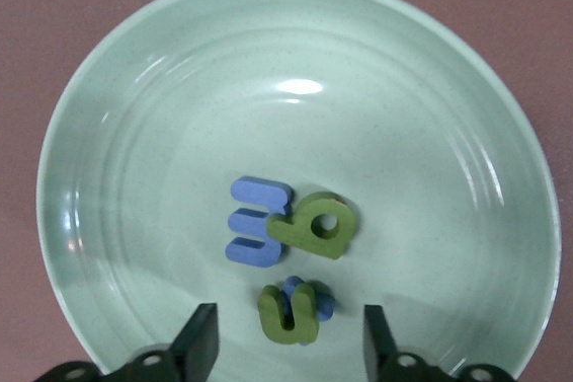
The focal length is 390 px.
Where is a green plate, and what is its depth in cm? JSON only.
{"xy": [493, 123], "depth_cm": 12.8}
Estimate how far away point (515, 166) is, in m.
0.13
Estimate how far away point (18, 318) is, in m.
0.21
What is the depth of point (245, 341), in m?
0.19
